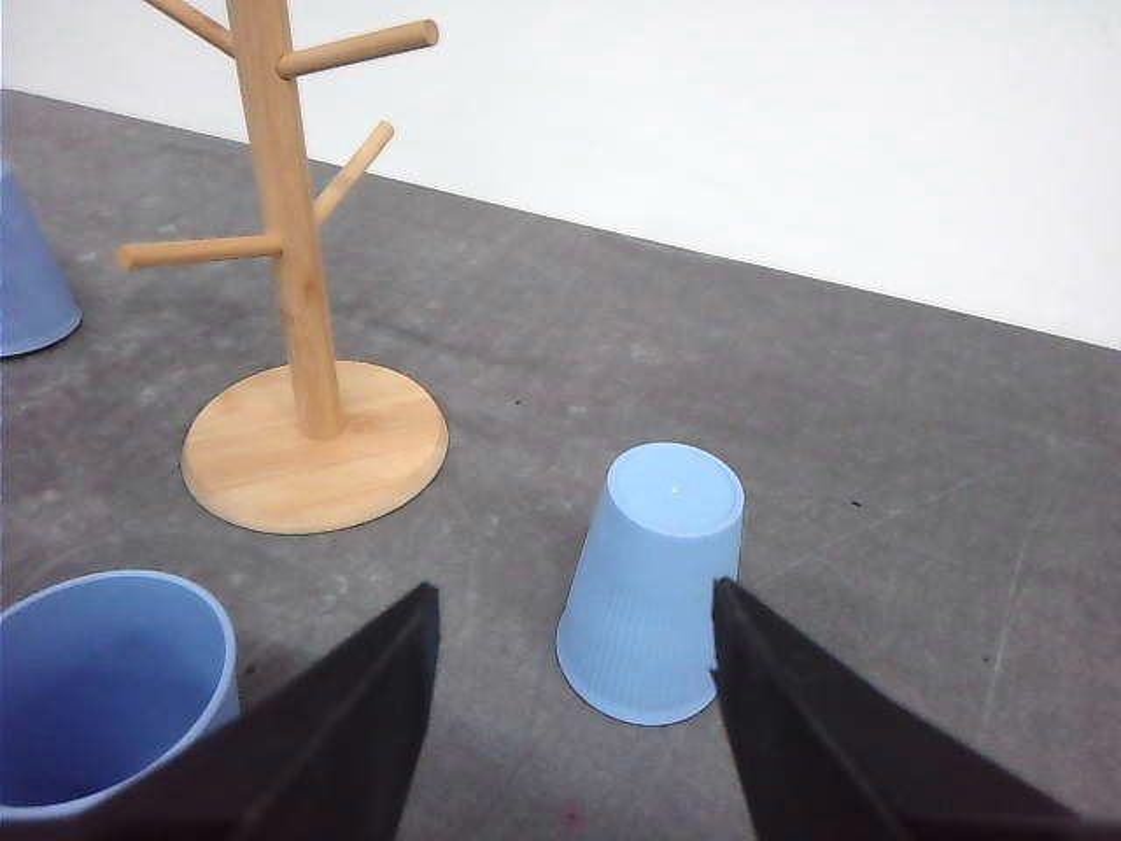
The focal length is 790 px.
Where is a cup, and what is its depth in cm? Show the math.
Pixel: (636, 656)
Edges: (624, 721), (677, 444)
Size in pixels = sqrt((677 - 624)^2 + (721 - 444)^2) = 282 px
Real size ≈ 12.7 cm
Depth = focal length * real size / size in pixels = 790 * 12.7 / 282 = 35.6 cm
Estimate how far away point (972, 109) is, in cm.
60.7
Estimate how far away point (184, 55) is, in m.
0.82
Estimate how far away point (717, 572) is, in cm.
31.9
